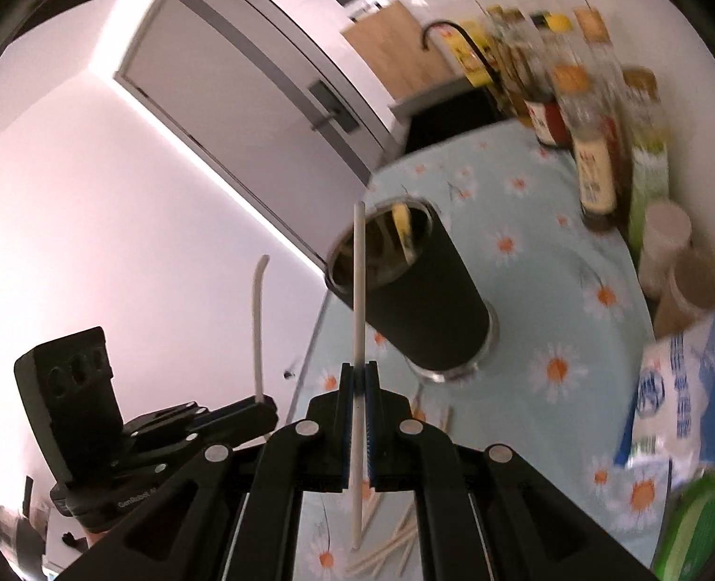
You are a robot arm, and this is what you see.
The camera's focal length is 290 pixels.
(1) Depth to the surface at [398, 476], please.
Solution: Roughly 2.4 inches.
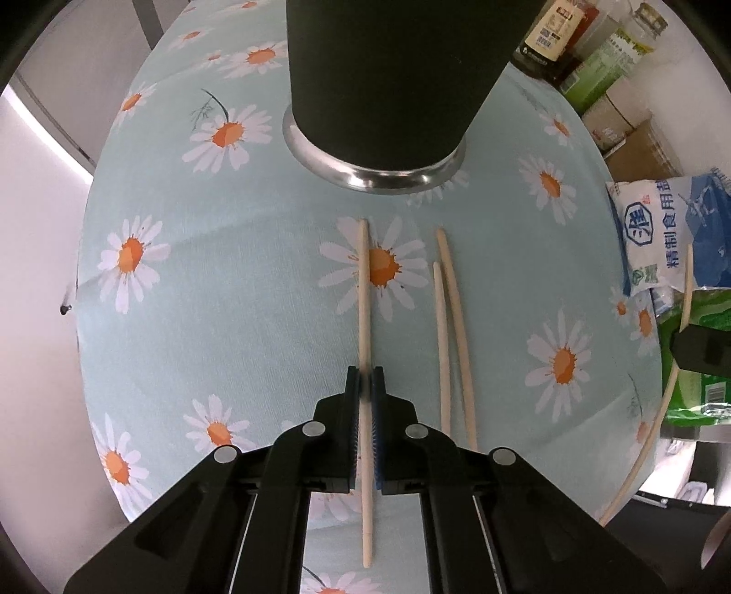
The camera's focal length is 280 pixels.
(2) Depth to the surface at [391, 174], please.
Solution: Roughly 5.5 inches.
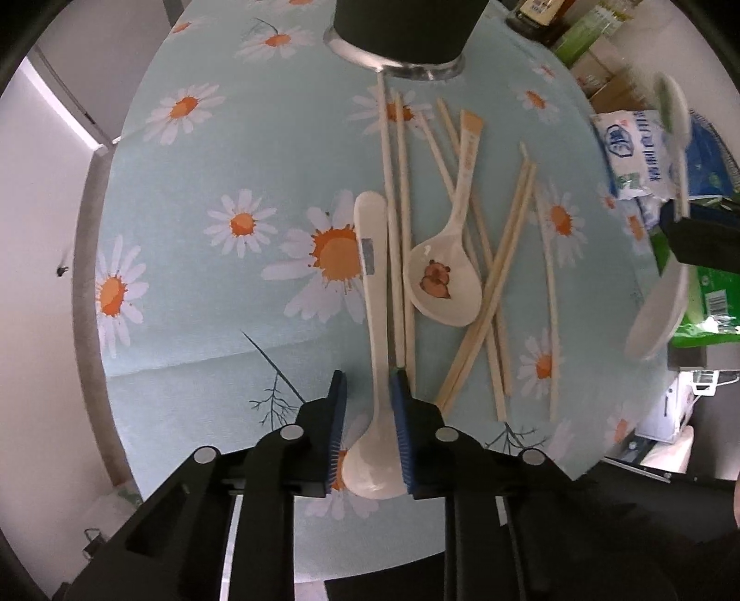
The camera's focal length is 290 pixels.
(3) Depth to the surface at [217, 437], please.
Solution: Roughly 4.6 inches.
